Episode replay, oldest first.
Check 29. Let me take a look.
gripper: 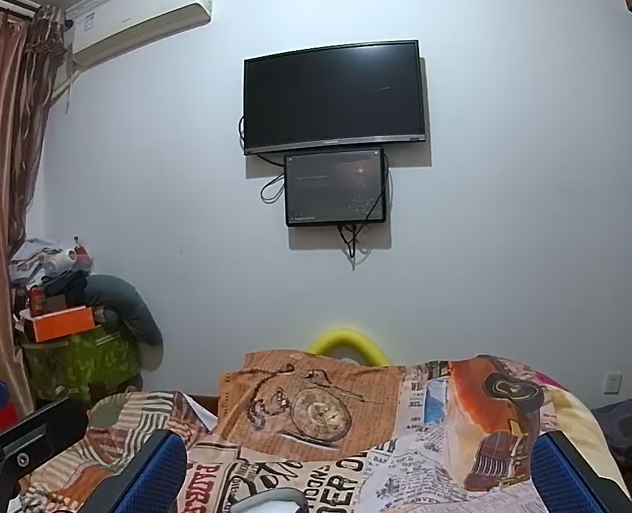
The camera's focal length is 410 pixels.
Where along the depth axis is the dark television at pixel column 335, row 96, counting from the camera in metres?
1.56
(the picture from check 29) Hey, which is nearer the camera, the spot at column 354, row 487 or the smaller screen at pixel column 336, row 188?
spot at column 354, row 487
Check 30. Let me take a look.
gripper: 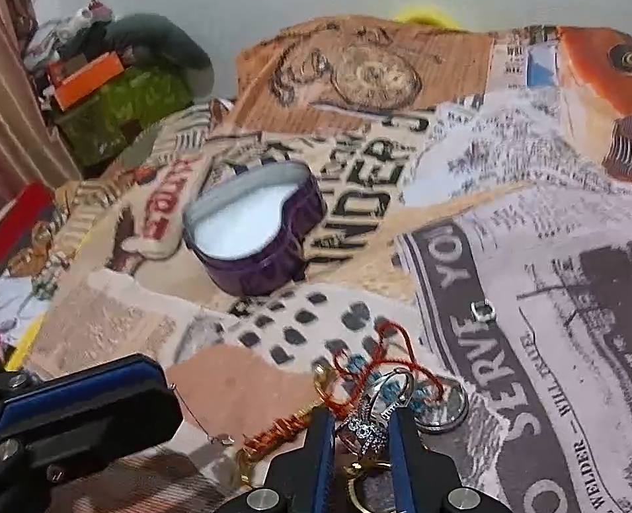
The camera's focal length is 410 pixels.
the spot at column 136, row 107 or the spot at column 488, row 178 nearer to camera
spot at column 488, row 178
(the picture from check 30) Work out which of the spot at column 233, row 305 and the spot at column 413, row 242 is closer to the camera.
spot at column 413, row 242
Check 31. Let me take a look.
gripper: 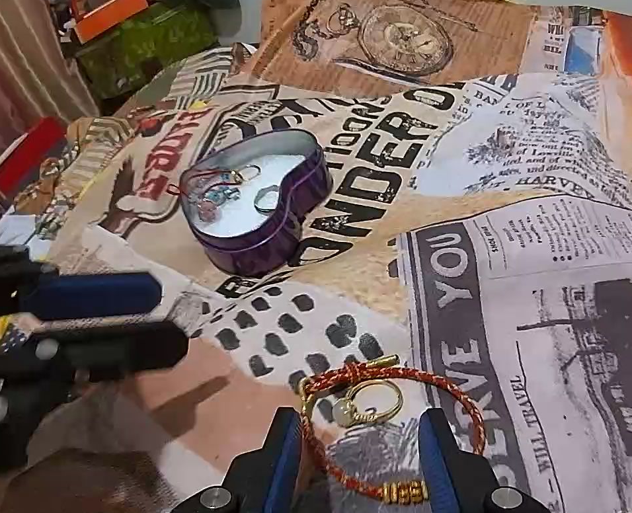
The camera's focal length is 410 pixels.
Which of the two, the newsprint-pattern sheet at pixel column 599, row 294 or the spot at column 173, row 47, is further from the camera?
spot at column 173, row 47
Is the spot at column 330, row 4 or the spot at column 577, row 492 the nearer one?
spot at column 577, row 492
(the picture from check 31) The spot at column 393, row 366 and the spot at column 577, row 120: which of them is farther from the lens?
spot at column 577, row 120
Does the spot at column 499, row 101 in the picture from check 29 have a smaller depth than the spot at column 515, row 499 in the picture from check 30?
nope
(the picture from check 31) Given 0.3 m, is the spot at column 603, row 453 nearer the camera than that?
yep
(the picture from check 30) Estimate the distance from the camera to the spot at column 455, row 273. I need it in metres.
0.18
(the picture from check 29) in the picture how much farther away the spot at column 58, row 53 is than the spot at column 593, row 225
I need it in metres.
0.48
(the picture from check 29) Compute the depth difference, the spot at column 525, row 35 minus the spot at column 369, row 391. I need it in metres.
0.50
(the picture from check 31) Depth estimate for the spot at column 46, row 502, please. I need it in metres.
0.12
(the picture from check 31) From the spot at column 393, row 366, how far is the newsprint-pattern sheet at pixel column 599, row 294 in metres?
0.10
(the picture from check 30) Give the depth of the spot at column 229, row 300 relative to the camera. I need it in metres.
0.26
